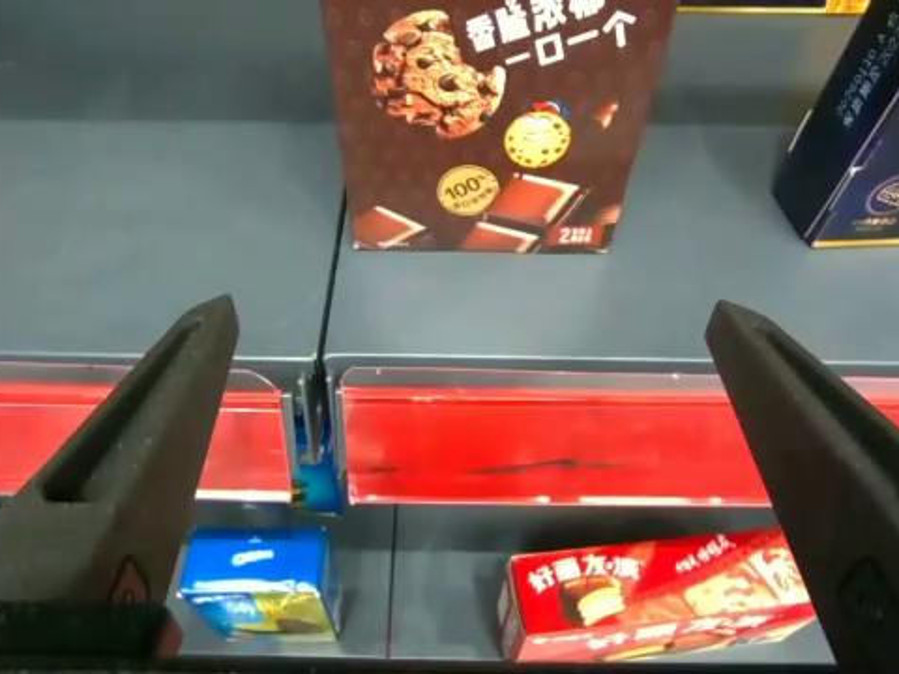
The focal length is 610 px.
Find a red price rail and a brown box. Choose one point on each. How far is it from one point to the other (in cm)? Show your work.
Red price rail: at (521, 439), depth ≈ 19.6 cm
Brown box: at (493, 87), depth ≈ 17.6 cm
Gap in the image plane ≈ 10.5 cm
Depth gap = 19.6 − 17.6 = 2.0 cm
Distance = √(gap in the image plane² + depth gap²) = √(10.5² + 2.0²) = 10.7 cm
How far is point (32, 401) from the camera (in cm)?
19.3
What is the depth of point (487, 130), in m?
0.186
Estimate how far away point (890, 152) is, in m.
0.194
